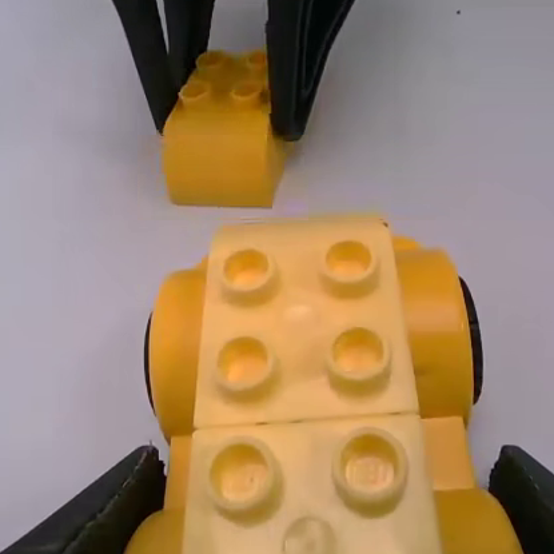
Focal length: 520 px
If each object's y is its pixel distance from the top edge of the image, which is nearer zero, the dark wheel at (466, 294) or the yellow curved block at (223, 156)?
The yellow curved block.

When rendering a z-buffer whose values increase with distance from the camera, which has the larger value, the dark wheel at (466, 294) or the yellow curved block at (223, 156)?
The yellow curved block.

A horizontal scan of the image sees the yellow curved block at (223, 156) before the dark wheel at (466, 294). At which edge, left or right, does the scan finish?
Right.

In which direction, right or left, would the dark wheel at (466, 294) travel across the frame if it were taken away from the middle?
Right.

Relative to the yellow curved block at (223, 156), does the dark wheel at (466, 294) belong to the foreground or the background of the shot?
The foreground.

